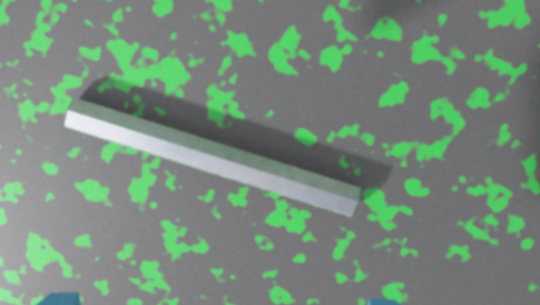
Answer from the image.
How far away does point (227, 32) sit from the point where this was shot?
7.3in
What is the distance between the camera and point (263, 84)?
7.5in
Checking: how far is point (527, 118) from point (245, 106)?
2.9in
Would you say point (245, 106) sits under 5in away from the camera?
No
So how far is point (77, 111) from point (263, 84)?
1.9in
camera to point (510, 159) distance pls
7.5in
